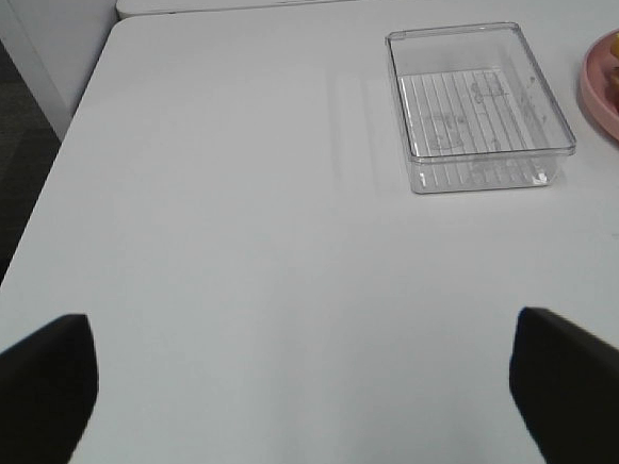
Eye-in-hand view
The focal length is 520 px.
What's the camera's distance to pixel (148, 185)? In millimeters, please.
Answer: 494 millimeters
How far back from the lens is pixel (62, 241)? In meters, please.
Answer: 0.461 meters
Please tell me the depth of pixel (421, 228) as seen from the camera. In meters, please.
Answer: 0.445 meters
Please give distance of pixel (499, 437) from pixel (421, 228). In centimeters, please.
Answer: 17.0 centimeters
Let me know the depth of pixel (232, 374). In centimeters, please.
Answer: 37.6 centimeters
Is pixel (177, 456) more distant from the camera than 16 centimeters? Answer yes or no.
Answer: Yes
